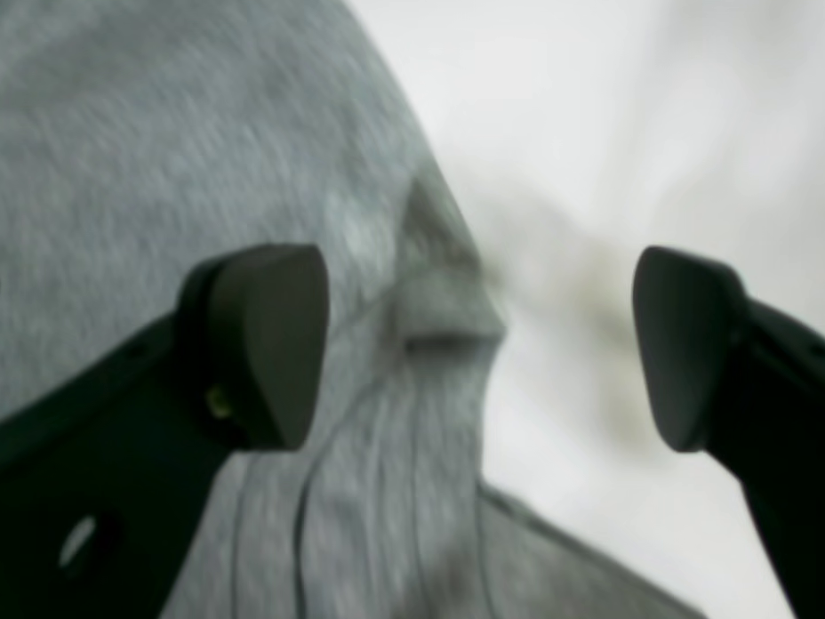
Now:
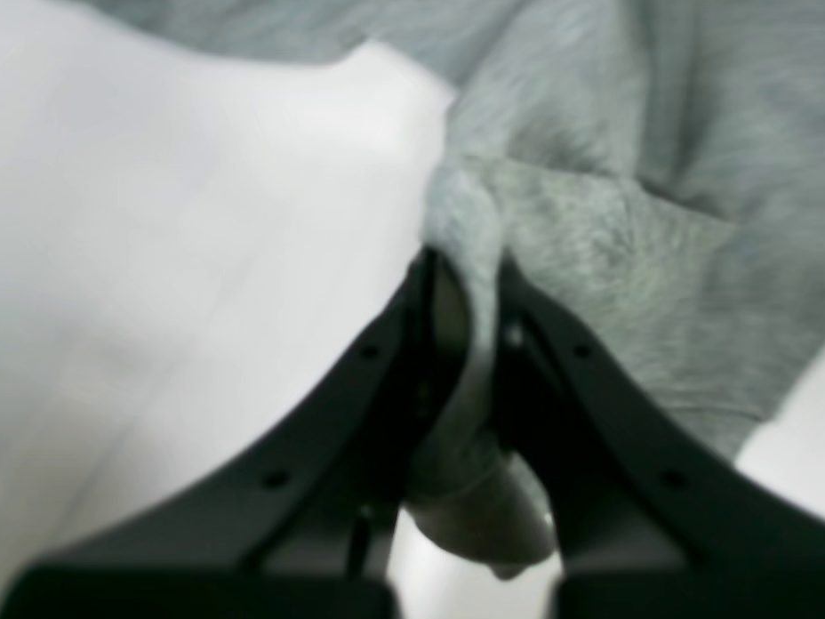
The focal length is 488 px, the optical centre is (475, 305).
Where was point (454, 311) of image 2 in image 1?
moved
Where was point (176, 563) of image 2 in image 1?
on the gripper
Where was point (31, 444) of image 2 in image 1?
out of view
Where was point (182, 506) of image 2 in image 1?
on the gripper
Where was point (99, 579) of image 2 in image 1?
on the gripper
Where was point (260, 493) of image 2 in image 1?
on the gripper
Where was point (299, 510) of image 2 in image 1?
on the gripper
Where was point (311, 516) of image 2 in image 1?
on the gripper
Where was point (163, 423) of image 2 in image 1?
out of view
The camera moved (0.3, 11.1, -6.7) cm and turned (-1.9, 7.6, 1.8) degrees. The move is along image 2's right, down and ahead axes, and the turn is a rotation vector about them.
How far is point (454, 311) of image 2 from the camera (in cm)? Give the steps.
In image 1: it moved, so can't triangulate
Estimated depth ≈ 10.1 cm
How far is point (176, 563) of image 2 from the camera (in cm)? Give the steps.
In image 1: it moves with the camera, so can't triangulate
Estimated depth ≈ 4.5 cm
